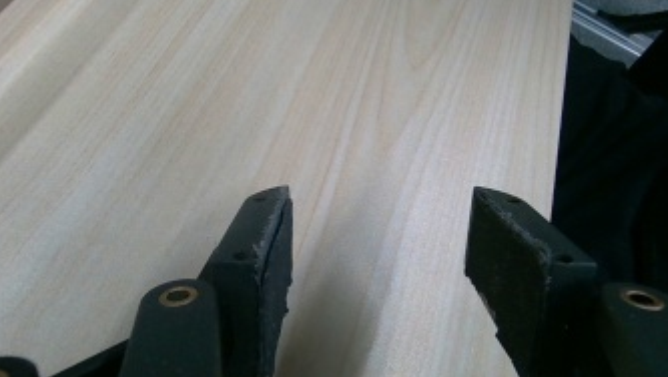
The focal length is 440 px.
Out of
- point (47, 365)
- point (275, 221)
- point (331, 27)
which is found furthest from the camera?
point (331, 27)

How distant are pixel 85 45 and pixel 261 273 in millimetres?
115

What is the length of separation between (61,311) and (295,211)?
0.069 meters

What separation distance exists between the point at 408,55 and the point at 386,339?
0.362ft

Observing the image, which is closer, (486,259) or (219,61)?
(486,259)

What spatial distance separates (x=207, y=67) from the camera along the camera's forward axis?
152mm

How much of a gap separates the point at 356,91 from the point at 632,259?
185mm

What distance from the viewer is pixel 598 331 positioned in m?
0.065

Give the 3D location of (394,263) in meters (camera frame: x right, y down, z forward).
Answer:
(0.020, 0.025, 0.141)

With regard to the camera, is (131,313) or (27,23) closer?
(131,313)

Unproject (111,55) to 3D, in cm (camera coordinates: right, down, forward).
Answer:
(-7.3, -4.4, 14.4)

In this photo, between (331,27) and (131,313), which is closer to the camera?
(131,313)

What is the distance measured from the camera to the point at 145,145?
0.446 ft

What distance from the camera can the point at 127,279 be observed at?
0.395 ft

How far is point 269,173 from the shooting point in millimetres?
143

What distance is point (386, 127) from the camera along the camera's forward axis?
6.31 inches

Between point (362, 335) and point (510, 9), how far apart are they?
165mm

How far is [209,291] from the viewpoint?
0.068 m

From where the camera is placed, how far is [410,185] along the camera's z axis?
6.05 inches

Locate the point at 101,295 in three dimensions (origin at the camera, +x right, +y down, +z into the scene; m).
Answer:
(-0.063, 0.029, 0.117)

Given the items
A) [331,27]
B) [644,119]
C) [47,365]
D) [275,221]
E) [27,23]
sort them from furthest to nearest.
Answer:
[644,119] → [331,27] → [27,23] → [47,365] → [275,221]

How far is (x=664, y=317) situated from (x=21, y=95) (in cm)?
16.5

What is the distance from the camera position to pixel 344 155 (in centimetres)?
15.2
